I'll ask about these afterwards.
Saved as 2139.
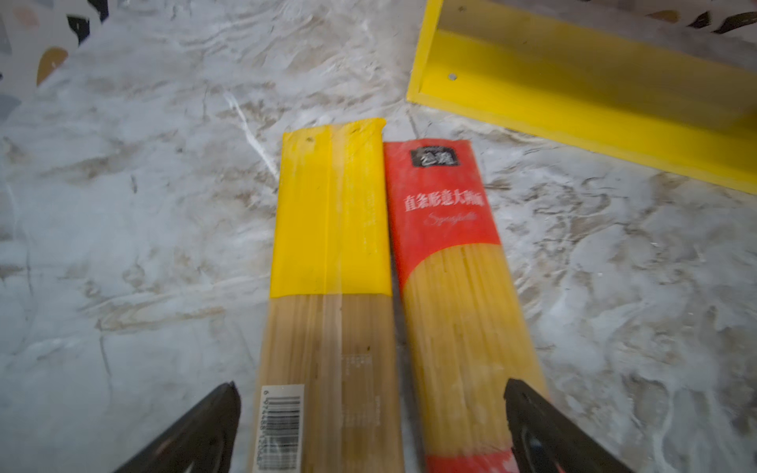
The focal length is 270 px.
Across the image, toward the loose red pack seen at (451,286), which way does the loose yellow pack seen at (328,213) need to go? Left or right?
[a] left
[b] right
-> [b]
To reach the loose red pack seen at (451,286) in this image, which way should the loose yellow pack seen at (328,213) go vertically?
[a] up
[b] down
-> [b]
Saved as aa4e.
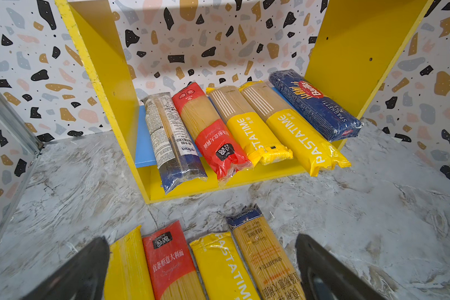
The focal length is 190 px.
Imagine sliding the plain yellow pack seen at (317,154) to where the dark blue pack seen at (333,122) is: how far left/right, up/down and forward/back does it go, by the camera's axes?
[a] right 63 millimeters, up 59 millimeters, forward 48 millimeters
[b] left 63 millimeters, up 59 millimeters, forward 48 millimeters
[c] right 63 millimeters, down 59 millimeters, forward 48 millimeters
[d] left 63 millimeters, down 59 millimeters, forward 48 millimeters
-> [a]
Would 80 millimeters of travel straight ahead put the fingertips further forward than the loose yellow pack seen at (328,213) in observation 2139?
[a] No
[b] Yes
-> [a]
